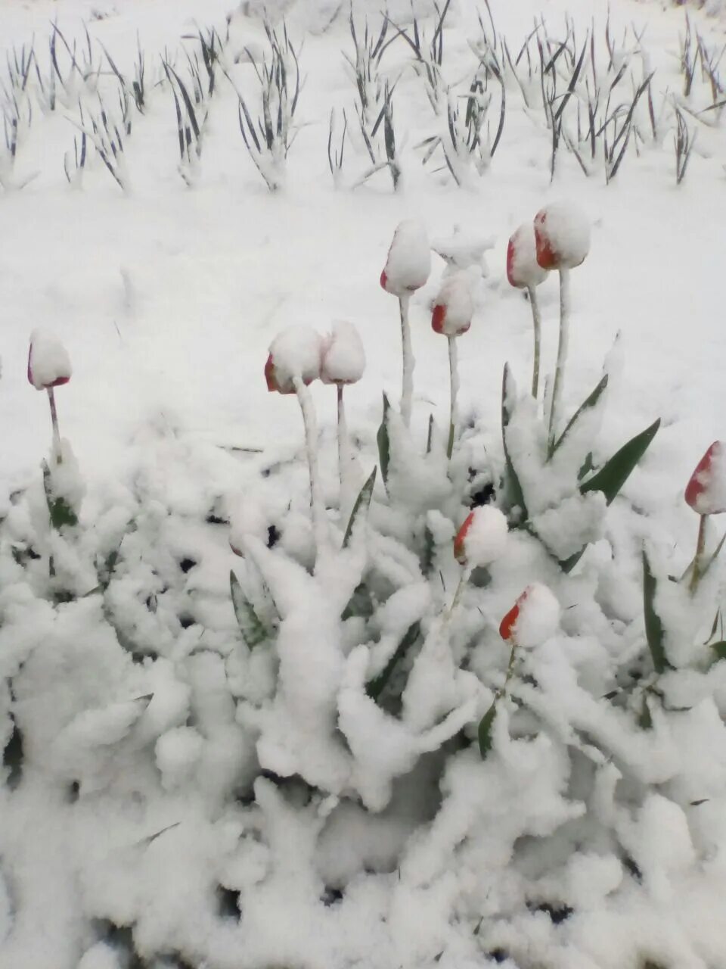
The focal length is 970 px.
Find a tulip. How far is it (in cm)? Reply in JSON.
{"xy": [562, 257], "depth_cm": 77.5}
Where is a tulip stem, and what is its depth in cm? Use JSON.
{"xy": [560, 356], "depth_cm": 84.8}
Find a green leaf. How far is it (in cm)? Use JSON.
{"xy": [509, 466], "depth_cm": 89.2}
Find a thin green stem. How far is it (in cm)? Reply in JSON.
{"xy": [453, 394], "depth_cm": 87.8}
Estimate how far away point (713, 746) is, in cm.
79.0
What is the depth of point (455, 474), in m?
0.93
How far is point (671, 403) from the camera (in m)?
1.18
